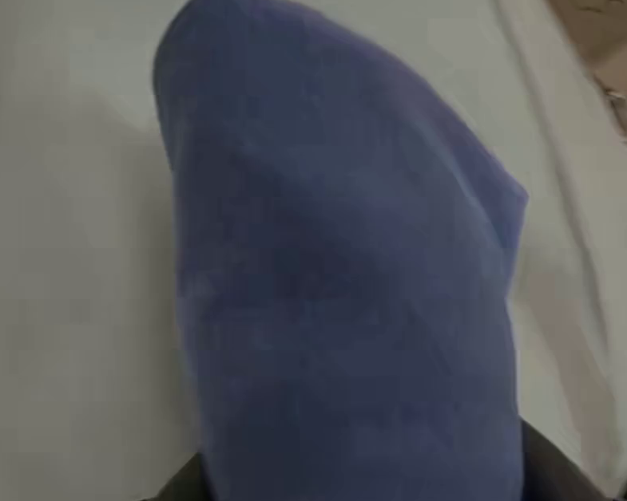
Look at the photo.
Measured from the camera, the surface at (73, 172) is 171 mm away.
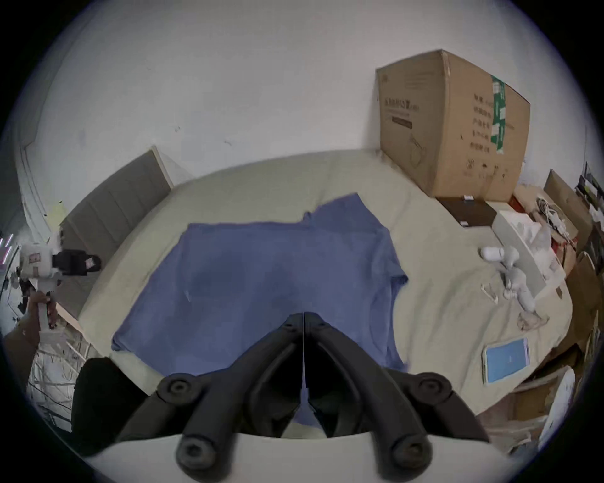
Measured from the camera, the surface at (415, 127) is 501 mm away.
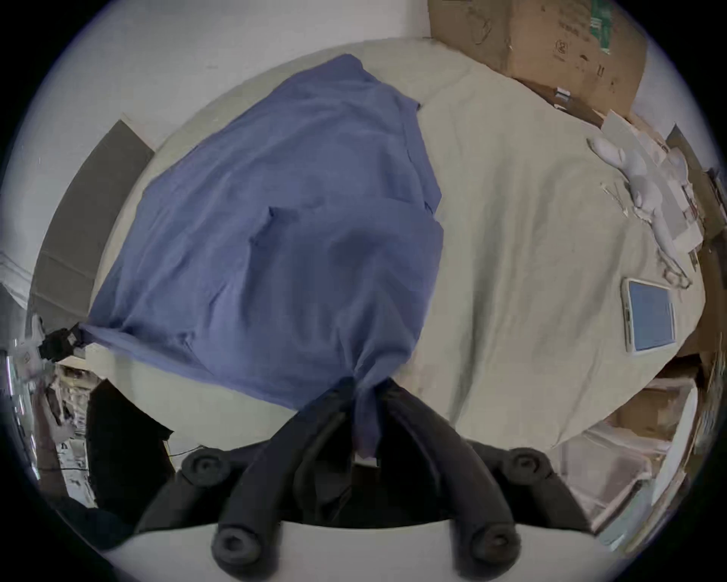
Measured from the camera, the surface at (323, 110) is 180 mm away.
